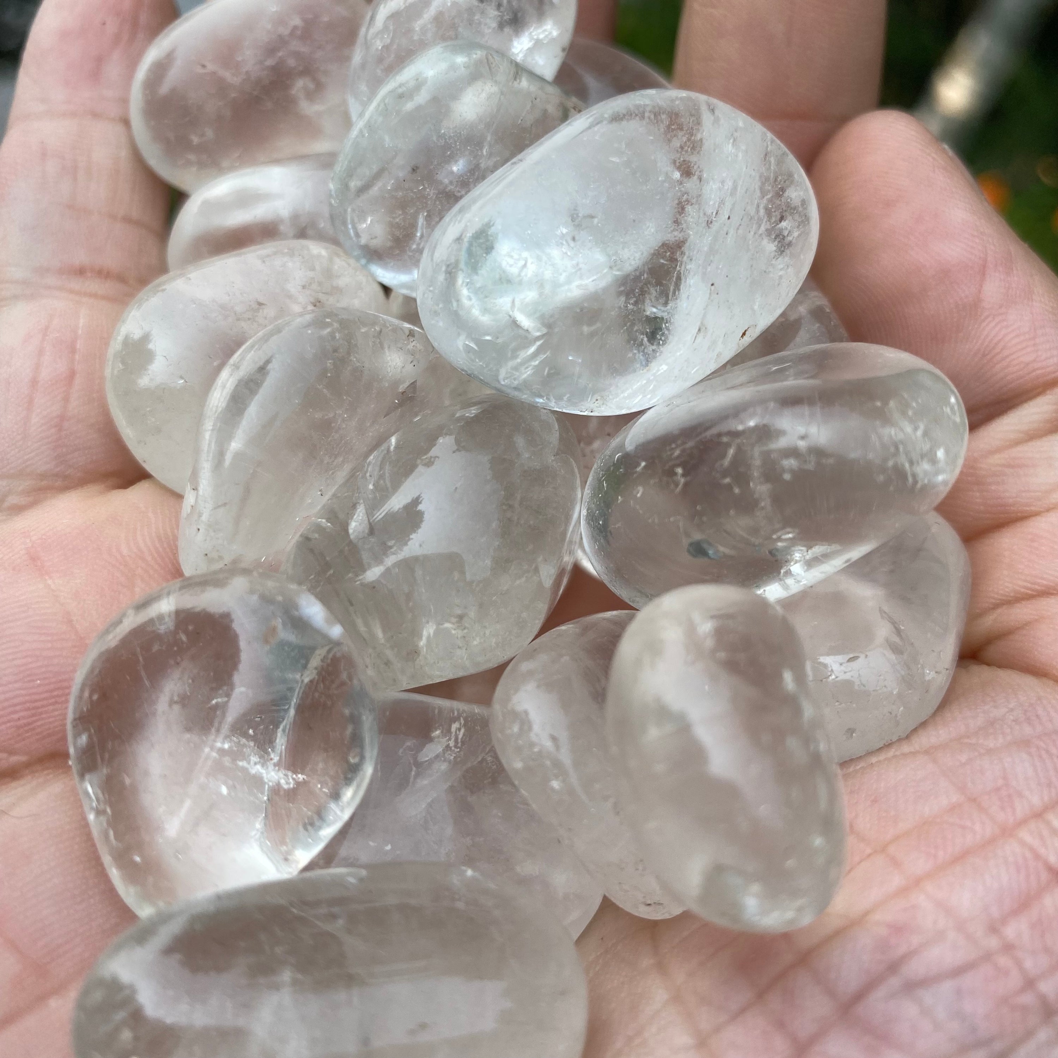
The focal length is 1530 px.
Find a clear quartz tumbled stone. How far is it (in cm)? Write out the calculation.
Location: (621, 254)
Opposite edges: (431, 340), (802, 175)
Size in pixels = sqrt((802 - 431)**2 + (340 - 175)**2) = 406 px
Actual size ~ 3.0 cm
Distance = focal length * actual size / size in pixels = 1530 * 3.0 / 406 = 11.3 cm
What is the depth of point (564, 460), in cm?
12.1
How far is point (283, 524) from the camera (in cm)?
12.2
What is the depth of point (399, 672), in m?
0.12
